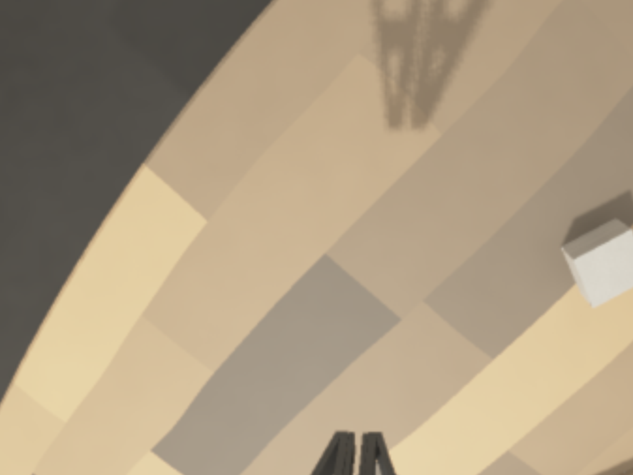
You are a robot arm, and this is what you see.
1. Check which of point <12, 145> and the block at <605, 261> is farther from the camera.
point <12, 145>
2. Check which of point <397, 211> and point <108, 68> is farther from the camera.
point <108, 68>
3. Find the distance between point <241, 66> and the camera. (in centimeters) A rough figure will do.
19
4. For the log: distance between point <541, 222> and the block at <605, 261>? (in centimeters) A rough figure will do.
3
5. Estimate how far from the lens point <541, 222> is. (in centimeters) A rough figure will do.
19
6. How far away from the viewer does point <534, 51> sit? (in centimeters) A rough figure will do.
18
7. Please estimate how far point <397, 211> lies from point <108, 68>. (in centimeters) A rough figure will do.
113
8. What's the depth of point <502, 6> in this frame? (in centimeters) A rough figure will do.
17
